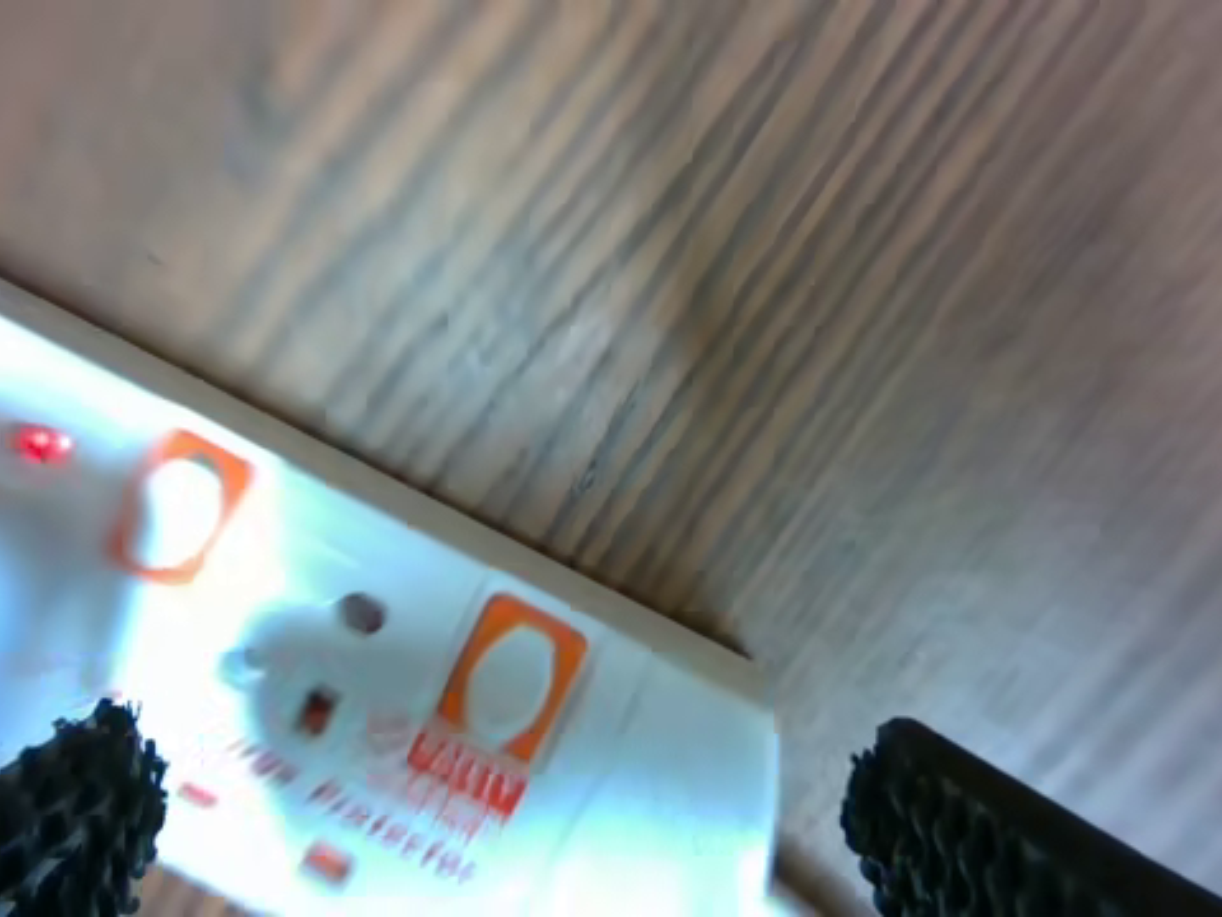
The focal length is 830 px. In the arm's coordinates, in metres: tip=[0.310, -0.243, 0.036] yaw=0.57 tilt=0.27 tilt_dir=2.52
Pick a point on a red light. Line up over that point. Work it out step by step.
Red light: pixel (39, 441)
Spot straight below the gripper: (538, 669)
Error right in the image ≈ -0.074 m
Error up in the image ≈ 0.031 m
Image right, in the arm's axes = (cos(yaw), sin(yaw)) = (cos(0.57), sin(0.57)) = (0.842, 0.540)
Image up, in the arm's axes = (-sin(yaw), cos(yaw)) = (-0.540, 0.842)
Move = error right × image right + error up × image up = -0.074 × (0.842, 0.540) + 0.031 × (-0.540, 0.842) = (-0.079, -0.014) m
New position = tip + move = (0.310, -0.243) + (-0.079, -0.014) = (0.231, -0.257) m
Distance to move = √((-0.079)² + (-0.014)²) = 0.080 m
Lined up before moving (within 0.02 m)? 0.080 ≥ 0.02, so no
